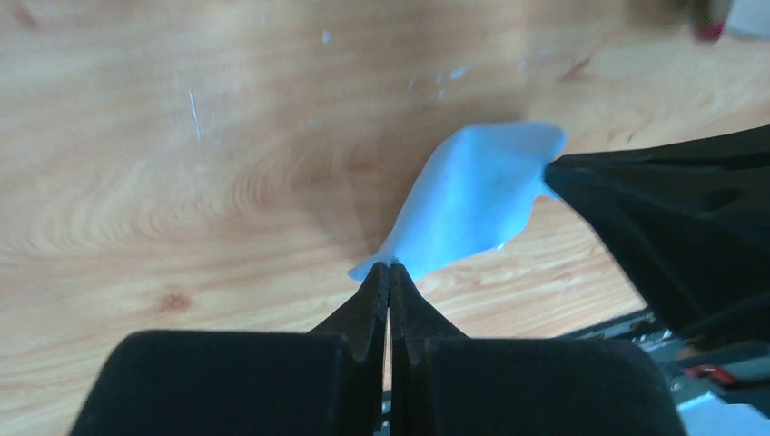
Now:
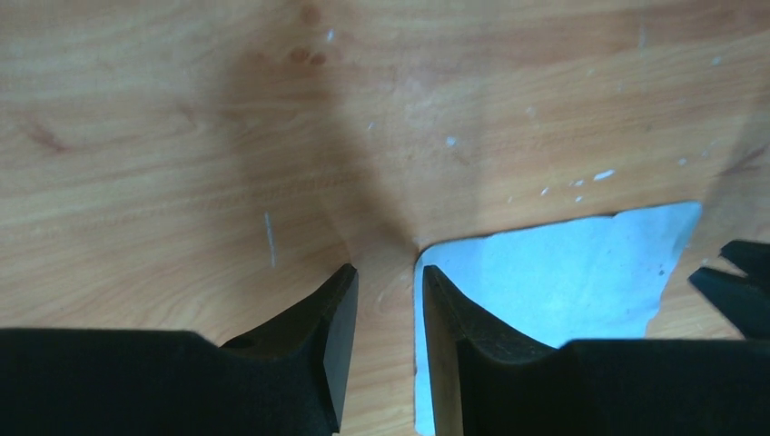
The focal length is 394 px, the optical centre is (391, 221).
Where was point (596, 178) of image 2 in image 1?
[452, 76]
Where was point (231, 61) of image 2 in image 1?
out of view
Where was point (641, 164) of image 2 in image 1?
[488, 66]
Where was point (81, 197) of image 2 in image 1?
[46, 66]
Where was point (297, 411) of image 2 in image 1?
on the gripper
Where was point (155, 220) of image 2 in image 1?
[103, 90]
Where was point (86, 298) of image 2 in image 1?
[49, 158]
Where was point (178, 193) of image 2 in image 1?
[120, 67]
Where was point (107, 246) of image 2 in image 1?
[66, 111]
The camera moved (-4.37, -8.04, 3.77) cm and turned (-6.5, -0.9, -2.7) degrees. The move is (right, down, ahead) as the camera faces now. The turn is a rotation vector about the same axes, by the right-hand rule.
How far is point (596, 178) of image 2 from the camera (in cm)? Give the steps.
In image 1: (452, 76)
Lens distortion: small
Without the rotation = (452, 76) rotated by (6.5, 0.9, 2.7) degrees = (470, 26)
Disparity in y = 26 - 178 = -152 px
Pixels from centre = 26 - 221 = -195 px
Depth = (focal length × move down - pixels from centre × move ahead) / disparity = (394 × (-8.04) - (-195) × 3.77) / (-152) = (-3167.76 - (-735.15)) / (-152) = -2432.61 / (-152) = 16.0 cm
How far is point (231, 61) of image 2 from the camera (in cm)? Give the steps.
In image 1: out of view, so can't triangulate
Depth by eye ≈ 10.6 cm
